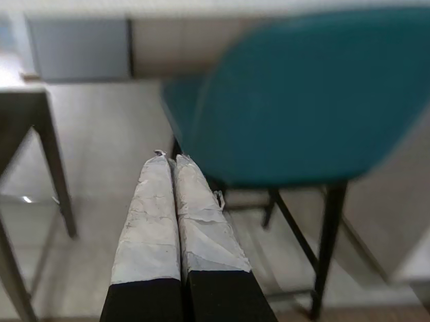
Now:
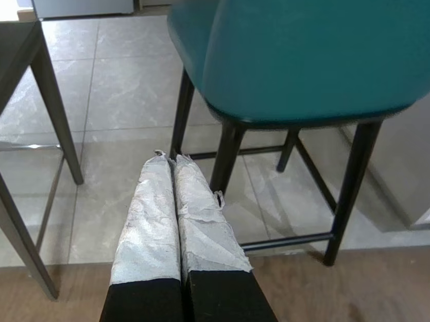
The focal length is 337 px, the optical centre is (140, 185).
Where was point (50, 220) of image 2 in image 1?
[43, 272]
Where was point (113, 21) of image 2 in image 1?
[109, 86]
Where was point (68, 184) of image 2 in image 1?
[62, 236]
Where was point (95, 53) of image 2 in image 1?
[92, 114]
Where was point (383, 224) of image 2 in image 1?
[364, 280]
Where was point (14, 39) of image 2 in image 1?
[24, 105]
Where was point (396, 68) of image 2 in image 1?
[349, 141]
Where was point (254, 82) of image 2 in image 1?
[231, 150]
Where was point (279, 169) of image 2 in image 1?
[264, 226]
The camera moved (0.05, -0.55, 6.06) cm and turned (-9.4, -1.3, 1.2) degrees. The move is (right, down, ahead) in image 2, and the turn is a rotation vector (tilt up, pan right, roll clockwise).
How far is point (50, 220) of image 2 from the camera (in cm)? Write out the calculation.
Same point in image 1: (43, 272)
Lens distortion: small
Without the rotation = (43, 272) rotated by (9.4, 1.3, -1.2) degrees = (55, 216)
Parallax in x = 55 - 50 = 5 px, too small to triangulate
Depth by eye ≈ 110.7 cm
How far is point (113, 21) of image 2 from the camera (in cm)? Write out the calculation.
Same point in image 1: (109, 86)
Lens distortion: small
Without the rotation = (109, 86) rotated by (9.4, 1.3, -1.2) degrees = (112, 23)
Parallax in y = 23 - 21 = 2 px, too small to triangulate
Depth by eye ≈ 209.4 cm
